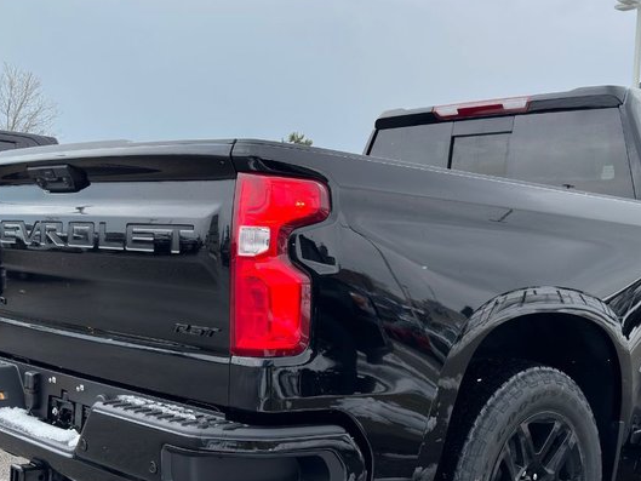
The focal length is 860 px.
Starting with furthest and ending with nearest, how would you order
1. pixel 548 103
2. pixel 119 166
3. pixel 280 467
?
pixel 548 103, pixel 119 166, pixel 280 467

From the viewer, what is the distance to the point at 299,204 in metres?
2.26

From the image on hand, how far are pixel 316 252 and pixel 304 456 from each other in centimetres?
53

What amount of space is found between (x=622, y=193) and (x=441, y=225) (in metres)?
1.24

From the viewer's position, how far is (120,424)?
2.37m

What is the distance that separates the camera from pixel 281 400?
219cm

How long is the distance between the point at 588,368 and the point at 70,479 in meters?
1.83

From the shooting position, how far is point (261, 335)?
7.26ft

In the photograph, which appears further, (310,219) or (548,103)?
(548,103)

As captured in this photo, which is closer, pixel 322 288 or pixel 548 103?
pixel 322 288

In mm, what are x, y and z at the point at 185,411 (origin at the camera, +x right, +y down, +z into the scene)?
(-356, 458, 2340)

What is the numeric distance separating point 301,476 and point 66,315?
3.35ft

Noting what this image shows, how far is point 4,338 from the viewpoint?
3.23 metres

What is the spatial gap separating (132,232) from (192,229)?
269 millimetres

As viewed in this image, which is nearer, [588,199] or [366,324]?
[366,324]

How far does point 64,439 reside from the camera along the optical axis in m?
2.65

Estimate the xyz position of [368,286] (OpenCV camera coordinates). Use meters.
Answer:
(0.13, 0.12, 2.32)

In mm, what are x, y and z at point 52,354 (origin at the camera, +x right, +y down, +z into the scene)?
(-866, 376, 2926)

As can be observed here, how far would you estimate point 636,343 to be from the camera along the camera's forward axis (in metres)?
3.07

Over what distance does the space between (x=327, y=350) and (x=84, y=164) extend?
1043 mm

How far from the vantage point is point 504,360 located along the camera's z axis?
2811 millimetres

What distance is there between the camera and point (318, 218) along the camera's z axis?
2.27m

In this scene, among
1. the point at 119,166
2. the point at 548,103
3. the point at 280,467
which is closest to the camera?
the point at 280,467
